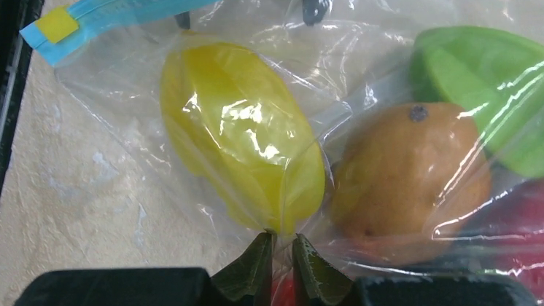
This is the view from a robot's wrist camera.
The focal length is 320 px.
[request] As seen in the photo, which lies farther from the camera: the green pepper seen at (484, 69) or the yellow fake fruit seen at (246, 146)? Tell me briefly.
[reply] Probably the green pepper.
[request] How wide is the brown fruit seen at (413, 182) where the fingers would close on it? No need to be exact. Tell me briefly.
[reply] That'd be about 7 centimeters.
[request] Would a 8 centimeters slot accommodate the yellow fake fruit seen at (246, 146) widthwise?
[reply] yes
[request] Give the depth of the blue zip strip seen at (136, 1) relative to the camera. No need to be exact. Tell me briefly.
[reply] Depth: 13 centimeters.
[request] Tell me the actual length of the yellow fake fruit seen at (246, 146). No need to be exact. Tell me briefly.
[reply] I'd guess 8 centimeters.
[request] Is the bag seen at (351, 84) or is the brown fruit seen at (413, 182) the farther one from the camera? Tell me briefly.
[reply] the bag
